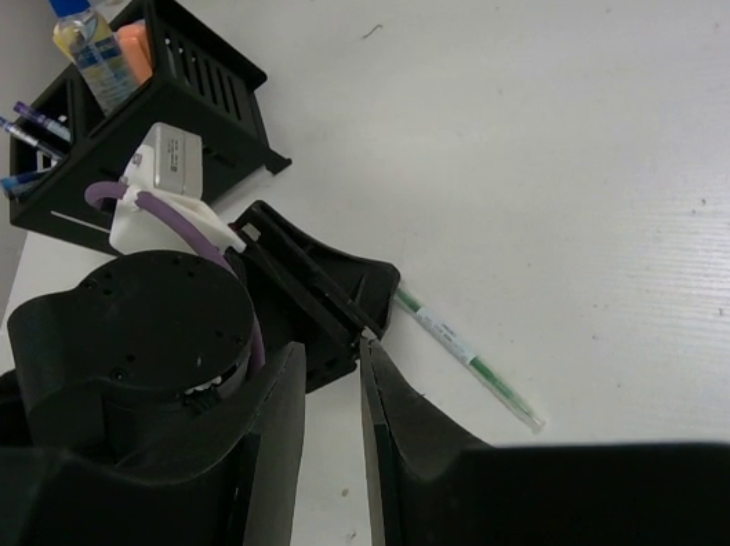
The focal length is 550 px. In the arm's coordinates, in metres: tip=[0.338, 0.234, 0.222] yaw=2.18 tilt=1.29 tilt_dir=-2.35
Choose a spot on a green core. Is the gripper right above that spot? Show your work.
Green core: at (465, 357)
Going straight down, the gripper lands at: (535, 416)
Gap right in the image ≈ -0.038 m
Gap up in the image ≈ 0.039 m
Image right, in the arm's axes = (cos(yaw), sin(yaw)) = (cos(2.18), sin(2.18)) = (-0.572, 0.820)
Image up, in the arm's axes = (-sin(yaw), cos(yaw)) = (-0.820, -0.572)
Move = gap right * image right + gap up * image up = -0.038 * (-0.572, 0.820) + 0.039 * (-0.820, -0.572) = (-0.010, -0.053) m
Goal = tip + move = (0.338, 0.234) + (-0.010, -0.053) = (0.328, 0.181) m
Length of the move = sqrt((-0.010)^2 + (-0.053)^2) = 0.054 m
Lined up (within 0.02 m)? 0.054 >= 0.02, so no
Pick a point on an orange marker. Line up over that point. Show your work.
Orange marker: at (133, 50)
Going straight down, the gripper lands at: (535, 416)
Gap right in the image ≈ -0.201 m
Gap up in the image ≈ 0.250 m
Image right, in the arm's axes = (cos(yaw), sin(yaw)) = (cos(2.18), sin(2.18)) = (-0.572, 0.820)
Image up, in the arm's axes = (-sin(yaw), cos(yaw)) = (-0.820, -0.572)
Move = gap right * image right + gap up * image up = -0.201 * (-0.572, 0.820) + 0.250 * (-0.820, -0.572) = (-0.090, -0.308) m
Goal = tip + move = (0.338, 0.234) + (-0.090, -0.308) = (0.248, -0.074) m
Length of the move = sqrt((-0.090)^2 + (-0.308)^2) = 0.321 m
Lined up to begin with (within 0.02 m)? 0.321 >= 0.02, so no
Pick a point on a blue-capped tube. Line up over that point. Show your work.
Blue-capped tube: at (79, 22)
Going straight down, the gripper lands at: (535, 416)
Gap right in the image ≈ -0.214 m
Gap up in the image ≈ 0.254 m
Image right, in the arm's axes = (cos(yaw), sin(yaw)) = (cos(2.18), sin(2.18)) = (-0.572, 0.820)
Image up, in the arm's axes = (-sin(yaw), cos(yaw)) = (-0.820, -0.572)
Move = gap right * image right + gap up * image up = -0.214 * (-0.572, 0.820) + 0.254 * (-0.820, -0.572) = (-0.086, -0.321) m
Goal = tip + move = (0.338, 0.234) + (-0.086, -0.321) = (0.252, -0.087) m
Length of the move = sqrt((-0.086)^2 + (-0.321)^2) = 0.332 m
Lined up to begin with (within 0.02 m)? 0.332 >= 0.02, so no
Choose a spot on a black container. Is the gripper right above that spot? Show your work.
Black container: at (184, 77)
Going straight down, the gripper lands at: (535, 416)
Gap right in the image ≈ -0.182 m
Gap up in the image ≈ 0.238 m
Image right, in the arm's axes = (cos(yaw), sin(yaw)) = (cos(2.18), sin(2.18)) = (-0.572, 0.820)
Image up, in the arm's axes = (-sin(yaw), cos(yaw)) = (-0.820, -0.572)
Move = gap right * image right + gap up * image up = -0.182 * (-0.572, 0.820) + 0.238 * (-0.820, -0.572) = (-0.091, -0.285) m
Goal = tip + move = (0.338, 0.234) + (-0.091, -0.285) = (0.247, -0.051) m
Length of the move = sqrt((-0.091)^2 + (-0.285)^2) = 0.299 m
Lined up (within 0.02 m)? 0.299 >= 0.02, so no
